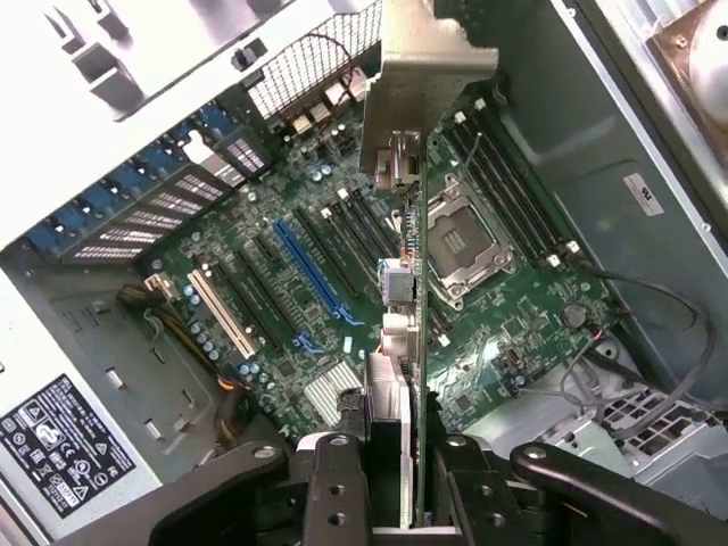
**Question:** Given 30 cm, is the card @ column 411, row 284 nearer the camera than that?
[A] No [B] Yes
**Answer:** B

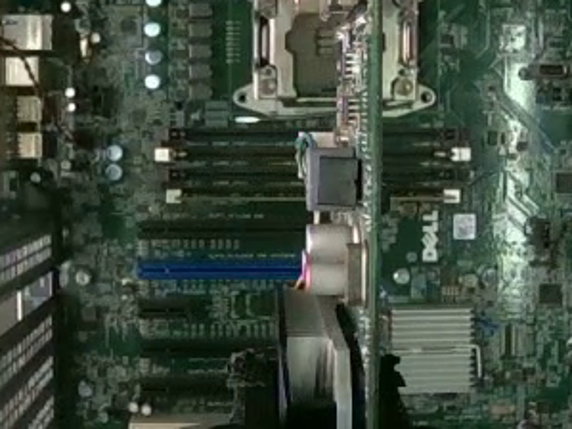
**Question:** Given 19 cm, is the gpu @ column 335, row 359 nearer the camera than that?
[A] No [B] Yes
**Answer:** B

